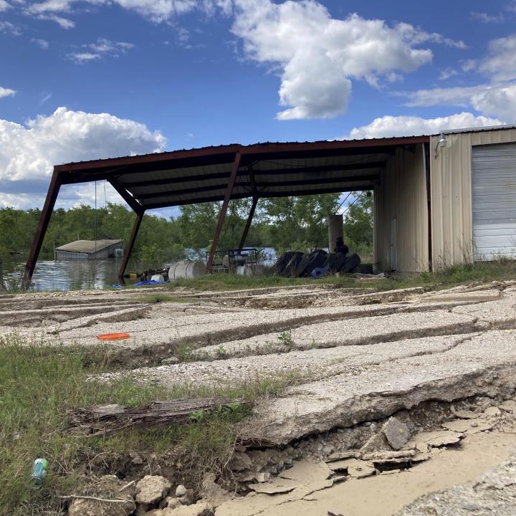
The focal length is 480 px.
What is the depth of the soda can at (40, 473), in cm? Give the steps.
Edge pixels: (41, 457), (37, 485)
Physical size: about 15.5 cm
Size in pixels = sqrt((41 - 37)^2 + (485 - 457)^2) = 28 px
Distance = focal length * physical size / size in pixels = 480 * 15.5 / 28 = 265.7 cm
